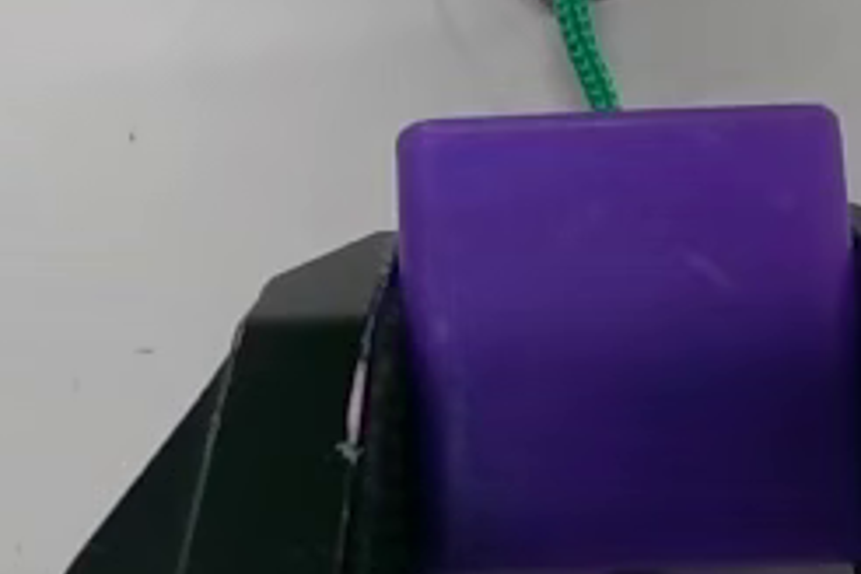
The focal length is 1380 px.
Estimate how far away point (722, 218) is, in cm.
8.2
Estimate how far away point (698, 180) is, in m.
0.083
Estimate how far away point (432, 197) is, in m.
0.084
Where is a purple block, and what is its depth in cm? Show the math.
Location: (631, 351)
Endpoints: (412, 360), (859, 335)
Size in pixels = sqrt((859 - 412)^2 + (360 - 335)^2) = 448 px
Actual size ≈ 2.6 cm
Distance = focal length * actual size / size in pixels = 1380 * 2.6 / 448 = 8.0 cm
